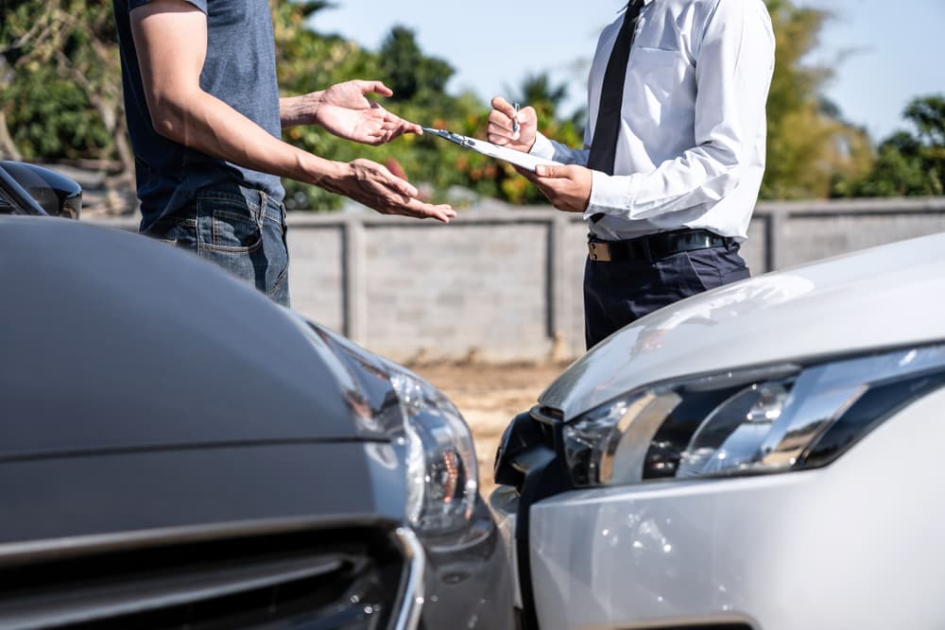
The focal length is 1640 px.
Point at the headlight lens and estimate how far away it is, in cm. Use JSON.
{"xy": [436, 457], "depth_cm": 249.3}
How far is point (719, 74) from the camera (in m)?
3.378
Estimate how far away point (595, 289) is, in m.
3.664
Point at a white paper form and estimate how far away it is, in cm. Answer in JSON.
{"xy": [493, 150], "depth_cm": 326.5}
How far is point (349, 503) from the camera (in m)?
2.280
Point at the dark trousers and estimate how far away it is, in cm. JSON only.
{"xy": [650, 286], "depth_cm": 352.3}
